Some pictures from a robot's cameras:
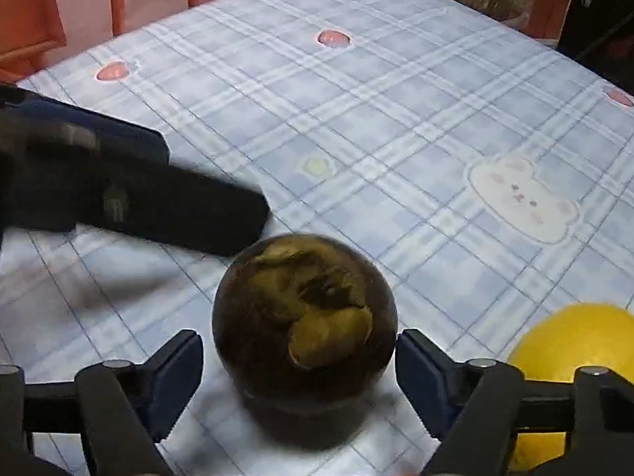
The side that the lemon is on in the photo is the right.
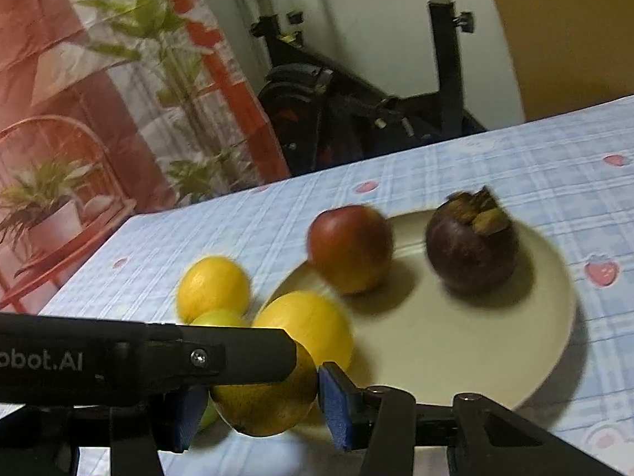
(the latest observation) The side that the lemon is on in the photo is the left.
